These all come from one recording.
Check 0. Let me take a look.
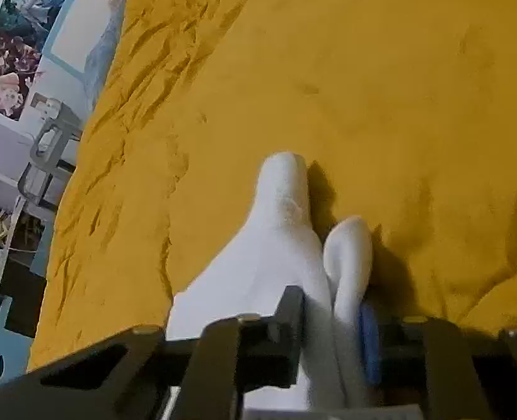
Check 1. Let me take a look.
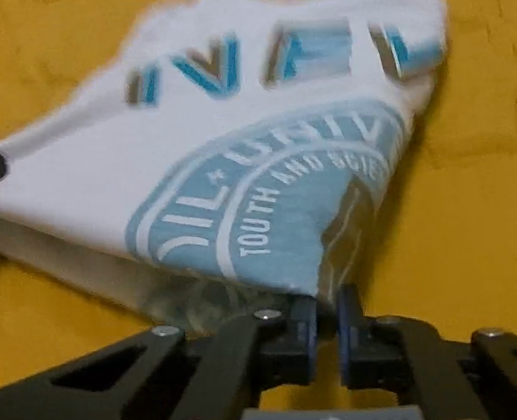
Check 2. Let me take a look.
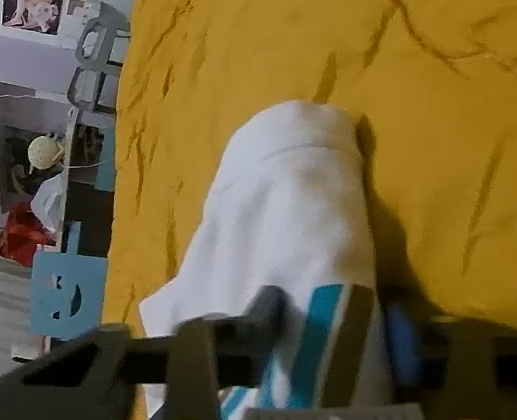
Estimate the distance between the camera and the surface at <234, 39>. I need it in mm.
The camera sees the surface at <234, 39> at a depth of 365 mm.
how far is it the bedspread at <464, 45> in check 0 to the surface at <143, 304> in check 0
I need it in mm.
The surface at <143, 304> in check 0 lies at a distance from the bedspread at <464, 45> in check 0 of about 303 mm.
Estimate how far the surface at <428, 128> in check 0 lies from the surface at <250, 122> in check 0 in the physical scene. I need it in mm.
Taking depth into account, the surface at <250, 122> in check 0 and the surface at <428, 128> in check 0 are 175 mm apart.
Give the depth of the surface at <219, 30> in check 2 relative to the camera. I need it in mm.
The distance from the camera to the surface at <219, 30> in check 2 is 444 mm.
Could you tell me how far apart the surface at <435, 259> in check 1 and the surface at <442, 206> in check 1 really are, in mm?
The estimated distance from the surface at <442, 206> in check 1 to the surface at <435, 259> in check 1 is 32 mm.
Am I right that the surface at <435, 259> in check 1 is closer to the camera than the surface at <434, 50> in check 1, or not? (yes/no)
Yes
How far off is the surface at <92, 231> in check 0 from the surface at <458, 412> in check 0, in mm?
Between the surface at <458, 412> in check 0 and the surface at <92, 231> in check 0, the distance is 1001 mm.
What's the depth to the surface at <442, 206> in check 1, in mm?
The depth of the surface at <442, 206> in check 1 is 216 mm.
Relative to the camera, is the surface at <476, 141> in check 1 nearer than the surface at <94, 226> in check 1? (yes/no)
No
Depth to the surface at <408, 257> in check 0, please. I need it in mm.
The camera sees the surface at <408, 257> in check 0 at a depth of 126 mm.
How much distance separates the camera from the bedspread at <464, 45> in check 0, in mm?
The camera sees the bedspread at <464, 45> in check 0 at a depth of 139 mm.
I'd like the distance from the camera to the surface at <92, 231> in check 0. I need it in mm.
The range from the camera to the surface at <92, 231> in check 0 is 981 mm.
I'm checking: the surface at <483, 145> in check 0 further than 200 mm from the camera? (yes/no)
No
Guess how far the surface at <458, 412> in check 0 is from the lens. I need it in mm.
Relative to the camera, the surface at <458, 412> in check 0 sits at a depth of 59 mm.
